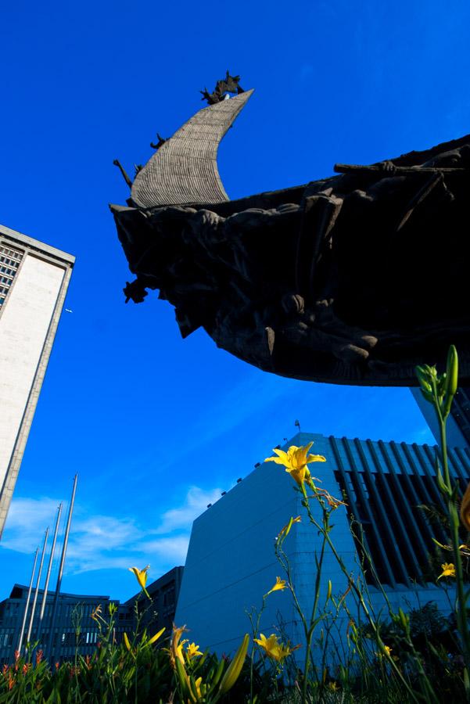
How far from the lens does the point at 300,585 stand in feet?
69.9

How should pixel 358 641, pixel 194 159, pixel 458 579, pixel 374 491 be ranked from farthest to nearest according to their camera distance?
1. pixel 374 491
2. pixel 194 159
3. pixel 358 641
4. pixel 458 579

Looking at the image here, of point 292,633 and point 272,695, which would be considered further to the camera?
point 292,633

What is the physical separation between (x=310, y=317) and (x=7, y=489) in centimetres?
2882

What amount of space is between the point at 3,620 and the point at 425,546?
159ft

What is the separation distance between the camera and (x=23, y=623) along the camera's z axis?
25438mm

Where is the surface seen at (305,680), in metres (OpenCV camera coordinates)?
(0.17, 0.81, 0.98)

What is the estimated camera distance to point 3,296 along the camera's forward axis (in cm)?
3538

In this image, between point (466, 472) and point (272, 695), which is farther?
point (466, 472)

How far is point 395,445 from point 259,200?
103 feet

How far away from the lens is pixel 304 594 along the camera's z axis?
20.6 metres

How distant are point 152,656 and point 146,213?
5037mm

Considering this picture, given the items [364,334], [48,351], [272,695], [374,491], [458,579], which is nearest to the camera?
[458,579]

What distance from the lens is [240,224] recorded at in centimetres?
450

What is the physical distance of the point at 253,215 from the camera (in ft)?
14.6

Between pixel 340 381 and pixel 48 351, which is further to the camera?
pixel 48 351

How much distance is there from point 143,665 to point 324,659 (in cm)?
231

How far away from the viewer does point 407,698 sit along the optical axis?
1544mm

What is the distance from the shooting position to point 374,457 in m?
30.5

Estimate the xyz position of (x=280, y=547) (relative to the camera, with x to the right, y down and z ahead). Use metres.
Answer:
(0.19, 0.83, 1.69)

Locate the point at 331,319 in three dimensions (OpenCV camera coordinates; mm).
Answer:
(1102, -369, 4520)

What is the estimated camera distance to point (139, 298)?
6.57 m

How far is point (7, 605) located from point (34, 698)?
59308 millimetres
